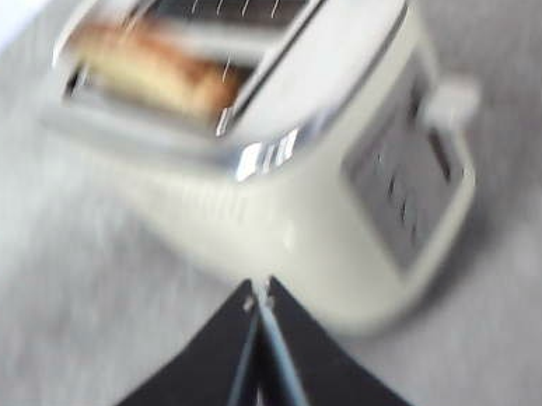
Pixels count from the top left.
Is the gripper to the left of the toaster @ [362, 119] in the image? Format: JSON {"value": true}
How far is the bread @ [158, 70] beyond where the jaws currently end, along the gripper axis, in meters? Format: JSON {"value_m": 0.231}
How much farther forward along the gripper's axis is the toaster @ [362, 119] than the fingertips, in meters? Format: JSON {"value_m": 0.189}
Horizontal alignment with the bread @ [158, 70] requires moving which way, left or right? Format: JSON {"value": "left"}
